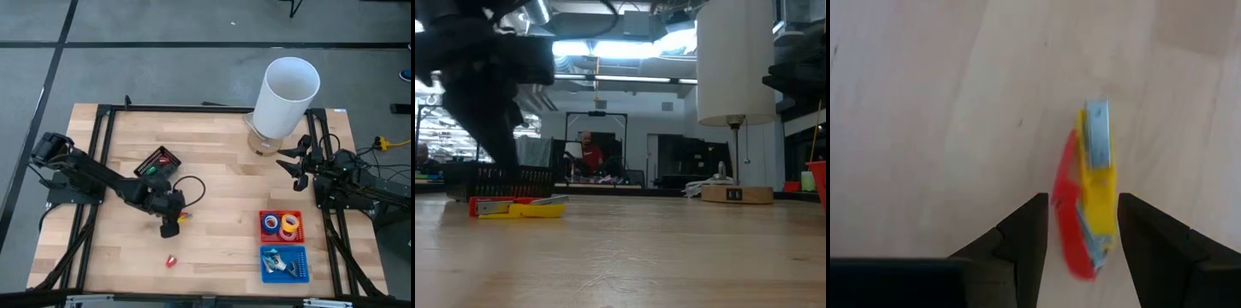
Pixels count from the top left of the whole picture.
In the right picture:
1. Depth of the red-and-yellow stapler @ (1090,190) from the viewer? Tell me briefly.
Around 0.139 m.
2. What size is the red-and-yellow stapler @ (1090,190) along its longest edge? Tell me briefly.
Roughly 0.090 m at its longest.
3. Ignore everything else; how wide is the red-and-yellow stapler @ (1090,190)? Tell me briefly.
Approximately 0.032 m.
